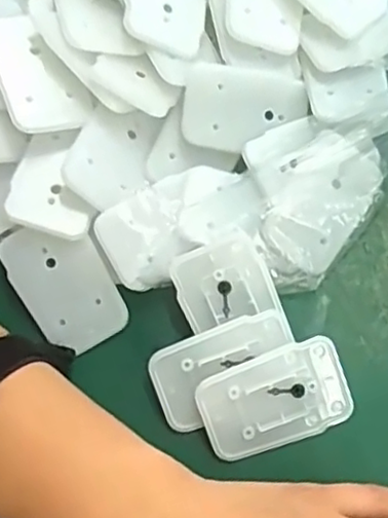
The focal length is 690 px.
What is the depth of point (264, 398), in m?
0.324
